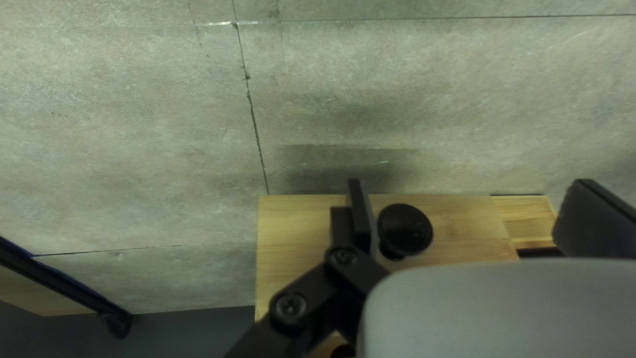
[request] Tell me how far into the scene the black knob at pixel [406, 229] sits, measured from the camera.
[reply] About 18.7 centimeters.
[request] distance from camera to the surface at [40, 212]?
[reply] About 36.6 centimeters.
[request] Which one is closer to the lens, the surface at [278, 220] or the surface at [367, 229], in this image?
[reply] The surface at [367, 229].
